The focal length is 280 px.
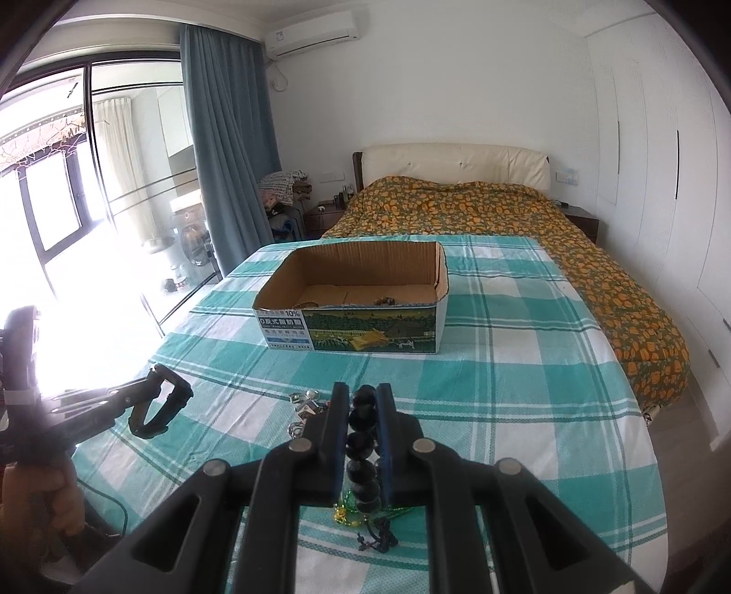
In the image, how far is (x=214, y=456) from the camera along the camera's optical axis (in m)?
0.29

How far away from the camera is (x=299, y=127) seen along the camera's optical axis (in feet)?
7.25

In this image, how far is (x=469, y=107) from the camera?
1.76m

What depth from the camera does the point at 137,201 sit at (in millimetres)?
2161

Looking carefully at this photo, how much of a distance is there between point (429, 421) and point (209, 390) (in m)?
0.33

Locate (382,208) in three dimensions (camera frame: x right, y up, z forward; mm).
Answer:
(162, 804, 1991)

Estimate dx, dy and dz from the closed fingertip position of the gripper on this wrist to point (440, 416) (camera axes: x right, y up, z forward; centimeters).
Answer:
(9.2, -8.2, 17.6)

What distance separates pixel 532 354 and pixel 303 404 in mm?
329

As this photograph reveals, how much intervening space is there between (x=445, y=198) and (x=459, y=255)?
1518mm

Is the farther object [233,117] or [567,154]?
[567,154]

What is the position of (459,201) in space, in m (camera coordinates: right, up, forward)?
(0.741, 0.860, 1.888)

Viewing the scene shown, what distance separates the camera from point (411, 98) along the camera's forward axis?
1.85 m

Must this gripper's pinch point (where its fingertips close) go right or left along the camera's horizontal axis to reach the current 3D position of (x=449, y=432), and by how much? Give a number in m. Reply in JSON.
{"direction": "right", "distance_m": 0.099}

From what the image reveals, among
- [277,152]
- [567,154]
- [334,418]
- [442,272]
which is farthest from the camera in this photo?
[277,152]

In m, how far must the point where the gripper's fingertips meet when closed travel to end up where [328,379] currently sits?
0.26

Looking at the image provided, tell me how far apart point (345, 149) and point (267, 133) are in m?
0.81

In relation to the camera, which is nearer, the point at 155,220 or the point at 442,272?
the point at 442,272

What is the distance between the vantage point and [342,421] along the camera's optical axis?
87mm

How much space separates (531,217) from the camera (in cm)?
165.4

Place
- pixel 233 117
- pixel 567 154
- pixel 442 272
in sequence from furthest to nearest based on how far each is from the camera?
1. pixel 567 154
2. pixel 233 117
3. pixel 442 272

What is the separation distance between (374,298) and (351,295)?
0.05 meters

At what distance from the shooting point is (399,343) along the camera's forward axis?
1.282ft

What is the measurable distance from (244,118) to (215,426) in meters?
2.51

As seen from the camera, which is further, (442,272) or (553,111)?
(553,111)

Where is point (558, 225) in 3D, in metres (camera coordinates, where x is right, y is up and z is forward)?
(1.369, 0.627, 1.513)

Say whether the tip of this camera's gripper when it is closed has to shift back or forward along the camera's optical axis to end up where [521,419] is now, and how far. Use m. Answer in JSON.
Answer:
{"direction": "forward", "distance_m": 0.147}

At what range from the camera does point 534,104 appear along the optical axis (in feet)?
5.09
